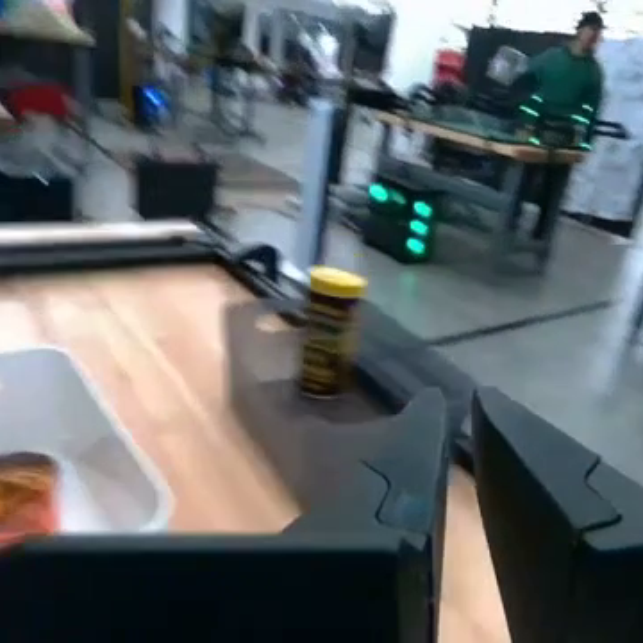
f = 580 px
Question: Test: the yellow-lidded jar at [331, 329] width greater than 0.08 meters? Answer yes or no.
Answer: no

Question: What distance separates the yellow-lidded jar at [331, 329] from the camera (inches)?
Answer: 20 inches

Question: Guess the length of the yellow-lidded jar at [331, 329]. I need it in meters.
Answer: 0.12 meters

